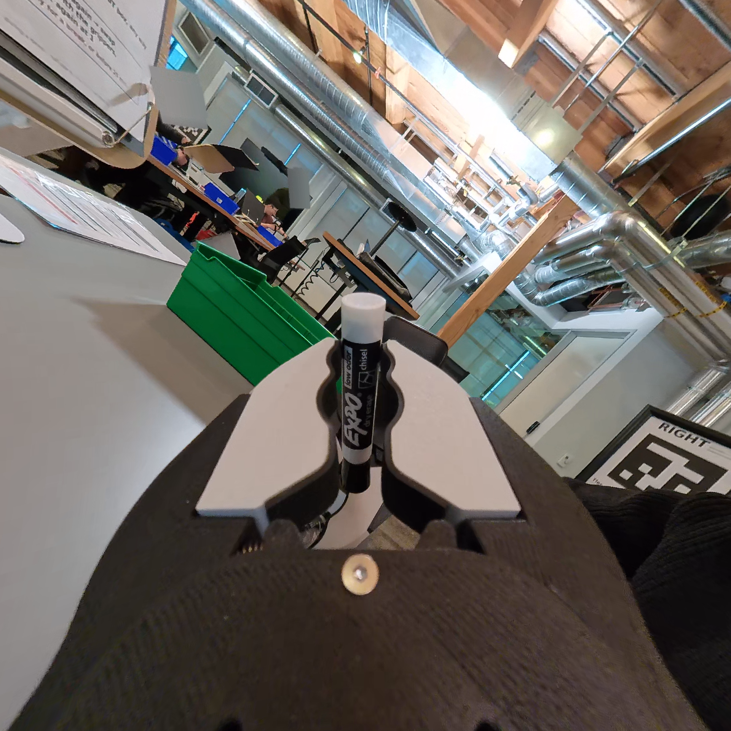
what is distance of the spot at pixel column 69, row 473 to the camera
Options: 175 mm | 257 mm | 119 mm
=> 175 mm
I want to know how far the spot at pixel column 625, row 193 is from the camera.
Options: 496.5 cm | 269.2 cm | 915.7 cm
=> 269.2 cm
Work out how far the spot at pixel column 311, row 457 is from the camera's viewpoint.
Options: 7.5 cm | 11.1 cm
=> 7.5 cm
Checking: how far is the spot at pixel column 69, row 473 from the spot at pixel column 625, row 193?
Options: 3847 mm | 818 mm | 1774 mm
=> 3847 mm
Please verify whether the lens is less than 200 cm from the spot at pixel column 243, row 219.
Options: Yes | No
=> No
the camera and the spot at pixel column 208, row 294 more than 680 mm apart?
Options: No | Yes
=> No
